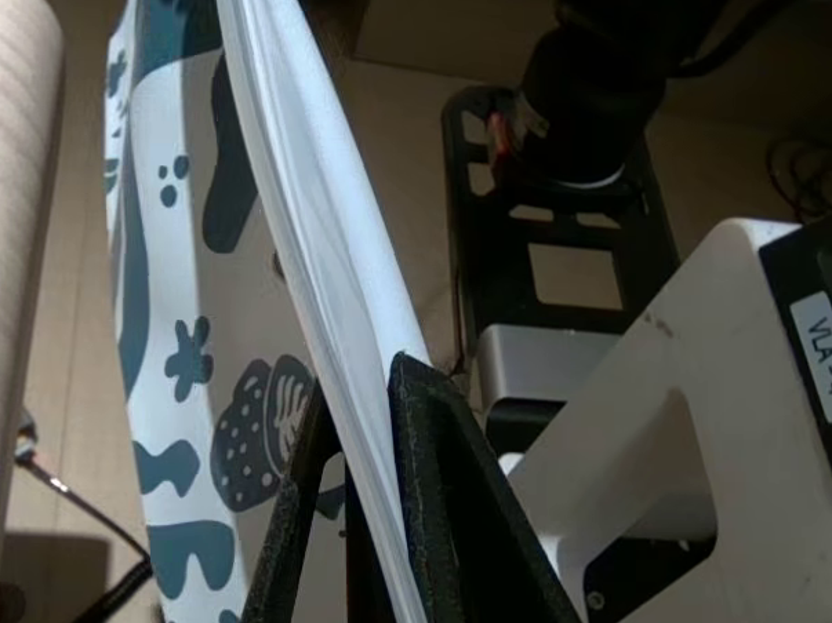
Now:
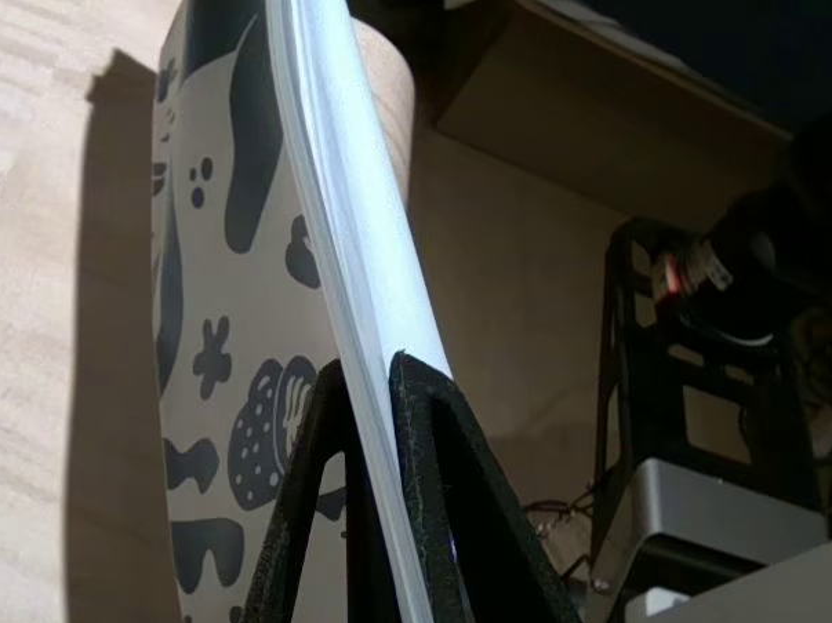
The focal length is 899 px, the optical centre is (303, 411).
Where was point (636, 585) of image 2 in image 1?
[494, 455]
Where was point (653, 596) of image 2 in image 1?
[503, 461]
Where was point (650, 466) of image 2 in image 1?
[493, 333]
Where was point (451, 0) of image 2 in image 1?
out of view
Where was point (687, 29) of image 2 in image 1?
out of view
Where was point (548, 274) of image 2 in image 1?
hidden
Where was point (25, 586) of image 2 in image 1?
out of view
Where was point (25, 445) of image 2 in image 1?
out of view
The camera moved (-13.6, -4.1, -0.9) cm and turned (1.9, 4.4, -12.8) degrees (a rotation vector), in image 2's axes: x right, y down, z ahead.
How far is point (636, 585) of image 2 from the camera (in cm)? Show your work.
Match in image 1: (494, 455)
Lens distortion: small
Without the rotation = (494, 455) rotated by (-1.9, -4.4, 12.8) degrees = (406, 517)
Parallax in x = 406 − 636 = -230 px
Pixels from centre = 406 − 303 = 103 px
Depth = (focal length × move right − pixels from centre × move ahead) ÷ parallax = (899 × (-13.6) − 103 × (-0.9)) ÷ (-230) = (-12226.4 − (-92.7)) ÷ (-230) = -12133.7 ÷ (-230) = 52.8 cm
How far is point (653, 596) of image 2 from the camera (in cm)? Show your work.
Match in image 1: (503, 461)
Lens distortion: small
Without the rotation = (503, 461) rotated by (-1.9, -4.4, 12.8) degrees = (414, 525)
Parallax in x = 414 − 653 = -239 px
Pixels from centre = 414 − 303 = 111 px
Depth = (focal length × move right − pixels from centre × move ahead) ÷ parallax = (899 × (-13.6) − 111 × (-0.9)) ÷ (-239) = (-12226.4 − (-99.9)) ÷ (-239) = -12126.5 ÷ (-239) = 50.7 cm
